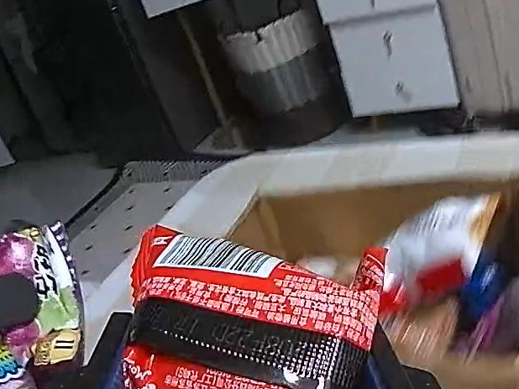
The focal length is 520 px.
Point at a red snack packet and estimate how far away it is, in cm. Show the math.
Location: (243, 352)
Edge pixels: (125, 352), (357, 383)
Span in the image = sqrt((357 - 125)**2 + (383 - 352)**2) = 234 px
Physical span ~ 4.8 cm
Distance = focal length * physical span / span in the image = 520 * 4.8 / 234 = 10.7 cm
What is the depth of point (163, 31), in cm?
206.3
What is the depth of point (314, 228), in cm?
38.6
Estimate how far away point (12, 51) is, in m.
2.455
